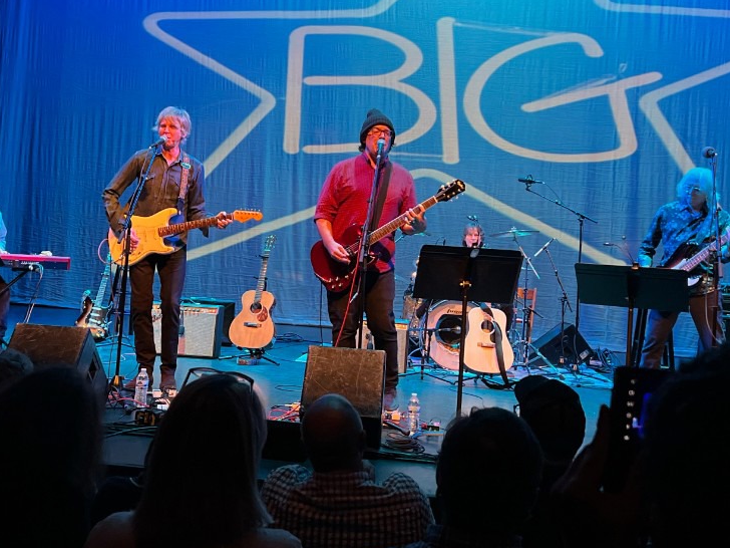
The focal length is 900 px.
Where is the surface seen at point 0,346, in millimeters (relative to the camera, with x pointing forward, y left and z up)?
(8256, 3355, -667)

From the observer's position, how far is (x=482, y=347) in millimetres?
9446

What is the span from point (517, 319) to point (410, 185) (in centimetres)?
407

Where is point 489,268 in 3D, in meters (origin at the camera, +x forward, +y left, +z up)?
(6.18, -0.85, 0.04)

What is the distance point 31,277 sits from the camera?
11.4 metres

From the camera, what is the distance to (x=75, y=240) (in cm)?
1117

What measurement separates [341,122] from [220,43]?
6.12 feet

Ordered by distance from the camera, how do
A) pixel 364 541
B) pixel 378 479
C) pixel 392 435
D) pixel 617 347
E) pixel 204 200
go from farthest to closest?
pixel 617 347 → pixel 204 200 → pixel 392 435 → pixel 378 479 → pixel 364 541

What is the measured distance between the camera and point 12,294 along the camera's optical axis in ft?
37.6

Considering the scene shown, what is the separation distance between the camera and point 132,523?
2.10m

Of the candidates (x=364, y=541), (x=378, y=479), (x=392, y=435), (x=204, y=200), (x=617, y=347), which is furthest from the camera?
(x=617, y=347)

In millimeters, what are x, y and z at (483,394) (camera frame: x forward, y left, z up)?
(8514, -1103, -1116)

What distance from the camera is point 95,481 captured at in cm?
249

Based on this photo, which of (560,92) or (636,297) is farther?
(560,92)

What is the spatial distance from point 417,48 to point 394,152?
1308 millimetres

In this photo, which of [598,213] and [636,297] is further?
[598,213]

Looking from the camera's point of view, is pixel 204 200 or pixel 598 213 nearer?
pixel 204 200

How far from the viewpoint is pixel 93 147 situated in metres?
11.2

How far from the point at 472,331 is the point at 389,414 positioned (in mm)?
3008

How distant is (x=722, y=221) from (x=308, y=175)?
480 cm

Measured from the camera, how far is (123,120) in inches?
442

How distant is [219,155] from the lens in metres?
11.2

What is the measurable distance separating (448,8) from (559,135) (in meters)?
2.07
